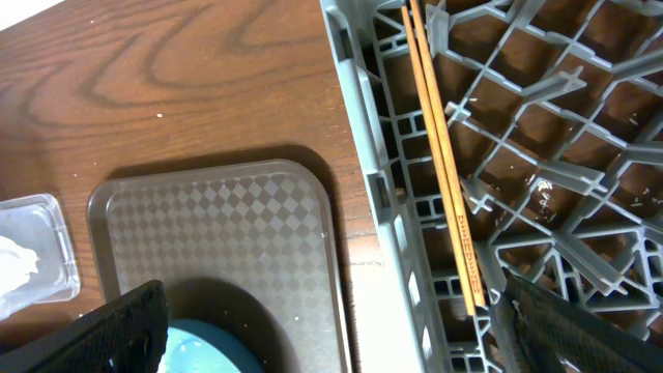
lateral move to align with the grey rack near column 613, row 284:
right by 143mm
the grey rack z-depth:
167mm
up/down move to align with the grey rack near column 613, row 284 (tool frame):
down by 44mm
